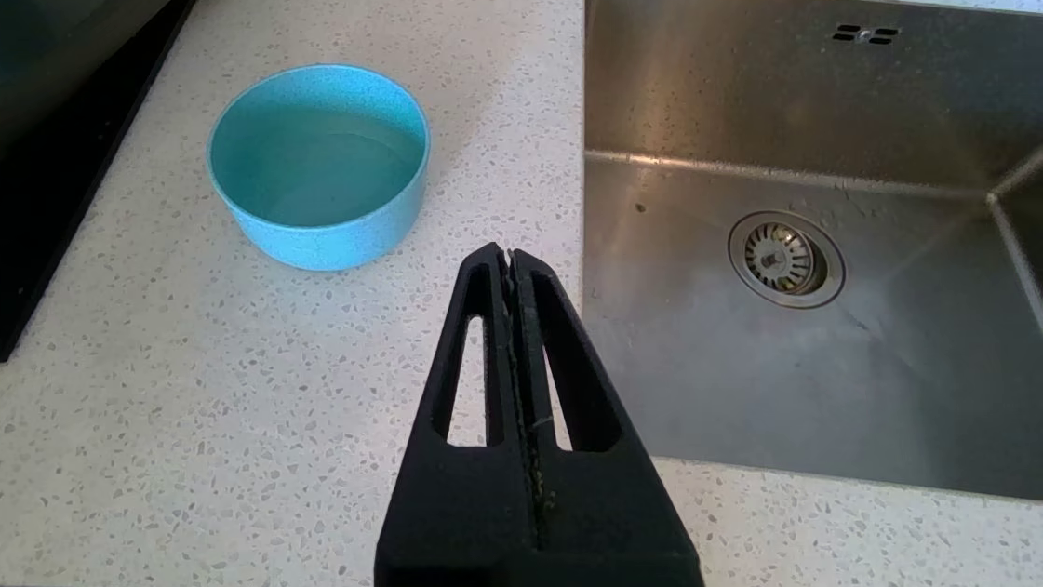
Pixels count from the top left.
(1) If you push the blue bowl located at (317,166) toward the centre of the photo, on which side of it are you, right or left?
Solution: left
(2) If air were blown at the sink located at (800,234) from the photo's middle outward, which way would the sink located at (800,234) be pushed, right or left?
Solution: right
